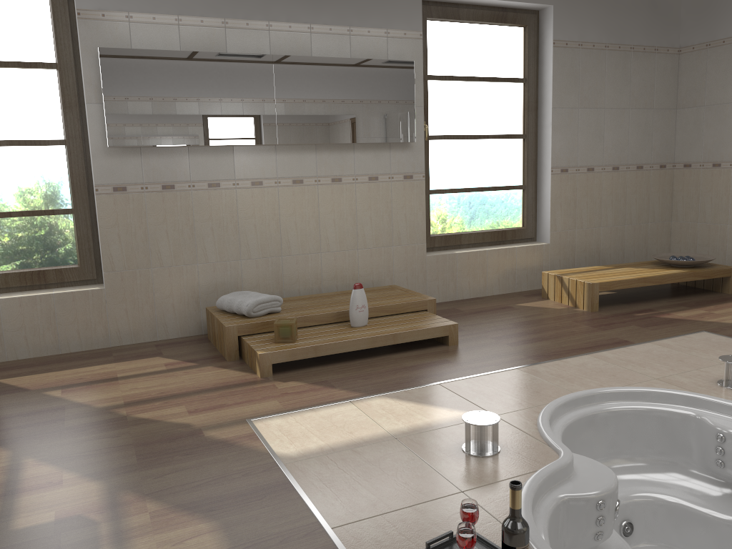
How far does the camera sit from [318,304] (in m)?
4.30

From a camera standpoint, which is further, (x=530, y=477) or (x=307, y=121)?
(x=307, y=121)

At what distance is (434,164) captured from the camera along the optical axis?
17.3ft

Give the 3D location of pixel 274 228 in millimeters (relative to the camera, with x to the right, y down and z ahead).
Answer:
(-658, -333, 4574)

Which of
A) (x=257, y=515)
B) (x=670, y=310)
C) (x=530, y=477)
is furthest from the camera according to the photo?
(x=670, y=310)

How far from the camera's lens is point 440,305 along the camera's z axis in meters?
5.13

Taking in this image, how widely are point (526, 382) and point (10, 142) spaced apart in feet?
11.2

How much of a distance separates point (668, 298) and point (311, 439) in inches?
144

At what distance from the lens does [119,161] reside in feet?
13.4

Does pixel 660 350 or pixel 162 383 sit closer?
pixel 162 383

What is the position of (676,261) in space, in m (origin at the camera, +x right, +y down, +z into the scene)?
(2.53, -0.10, 5.16)

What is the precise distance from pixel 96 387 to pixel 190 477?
52.2 inches

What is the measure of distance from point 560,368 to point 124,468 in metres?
2.26

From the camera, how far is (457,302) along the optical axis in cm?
524

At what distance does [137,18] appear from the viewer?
401 cm

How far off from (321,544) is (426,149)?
12.5ft

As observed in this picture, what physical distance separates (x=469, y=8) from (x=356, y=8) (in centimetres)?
110

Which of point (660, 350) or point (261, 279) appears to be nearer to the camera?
point (660, 350)

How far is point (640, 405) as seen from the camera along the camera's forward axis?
3.04m

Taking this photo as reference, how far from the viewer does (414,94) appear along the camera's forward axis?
480 cm

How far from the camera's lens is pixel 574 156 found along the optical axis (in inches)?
222

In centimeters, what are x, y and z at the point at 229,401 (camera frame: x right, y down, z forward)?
(-68, 63, 314)

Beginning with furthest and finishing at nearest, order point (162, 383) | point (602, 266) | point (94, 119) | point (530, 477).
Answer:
point (602, 266), point (94, 119), point (162, 383), point (530, 477)
